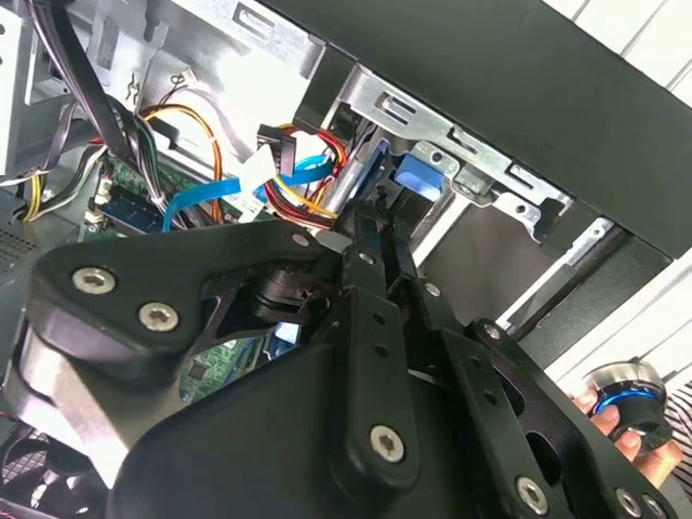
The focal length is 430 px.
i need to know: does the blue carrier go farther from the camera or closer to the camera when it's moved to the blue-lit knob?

Farther.

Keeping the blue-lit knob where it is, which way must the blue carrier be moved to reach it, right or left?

Right.

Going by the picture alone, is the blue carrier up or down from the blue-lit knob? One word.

Up.

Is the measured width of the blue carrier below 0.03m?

Yes.

